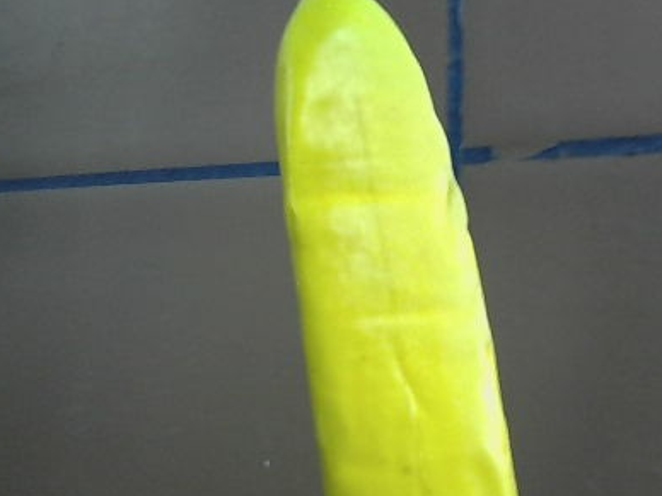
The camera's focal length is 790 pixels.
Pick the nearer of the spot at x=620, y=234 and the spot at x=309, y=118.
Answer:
spot at x=309, y=118
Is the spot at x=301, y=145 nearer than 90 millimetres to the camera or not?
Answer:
no
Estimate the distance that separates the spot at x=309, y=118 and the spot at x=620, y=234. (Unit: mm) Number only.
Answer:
308
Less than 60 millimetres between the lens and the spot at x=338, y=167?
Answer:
no
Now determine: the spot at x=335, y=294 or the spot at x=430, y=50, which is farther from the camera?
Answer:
spot at x=430, y=50
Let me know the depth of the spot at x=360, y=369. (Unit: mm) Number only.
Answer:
125
